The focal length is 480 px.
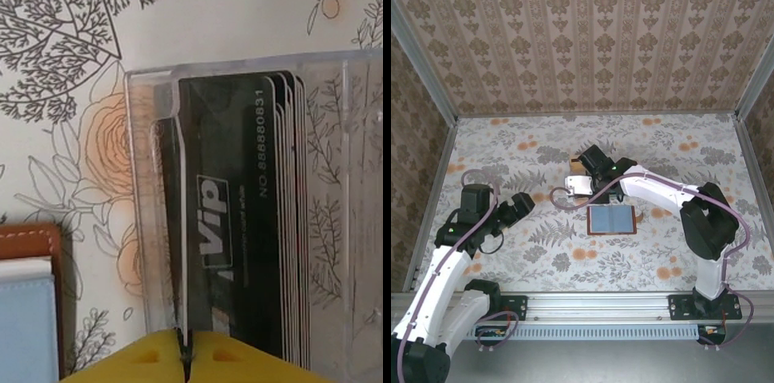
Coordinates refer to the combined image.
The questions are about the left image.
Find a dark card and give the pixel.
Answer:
[183, 250]

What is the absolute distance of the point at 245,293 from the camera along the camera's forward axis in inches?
5.26

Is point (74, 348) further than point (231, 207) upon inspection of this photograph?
Yes

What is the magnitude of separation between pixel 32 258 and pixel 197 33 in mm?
90

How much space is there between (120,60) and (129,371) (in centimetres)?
10.4

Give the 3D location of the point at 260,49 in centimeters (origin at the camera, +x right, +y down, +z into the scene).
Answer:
(2.4, -5.1, 17.0)

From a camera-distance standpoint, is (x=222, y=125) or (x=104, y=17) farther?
(x=104, y=17)

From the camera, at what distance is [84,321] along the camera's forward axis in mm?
163

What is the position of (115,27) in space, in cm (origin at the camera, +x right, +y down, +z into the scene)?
(-2.4, -5.2, 14.9)

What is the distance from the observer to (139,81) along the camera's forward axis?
0.154m

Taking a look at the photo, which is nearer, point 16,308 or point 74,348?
point 16,308

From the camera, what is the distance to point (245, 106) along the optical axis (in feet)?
0.391

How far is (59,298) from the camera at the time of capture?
5.92 inches

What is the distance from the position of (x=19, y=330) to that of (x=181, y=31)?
108mm

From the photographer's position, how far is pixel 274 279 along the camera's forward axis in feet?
0.407

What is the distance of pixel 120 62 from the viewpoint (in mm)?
152

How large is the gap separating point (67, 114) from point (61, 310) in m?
0.062

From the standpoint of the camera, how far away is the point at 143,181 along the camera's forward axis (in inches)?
6.35
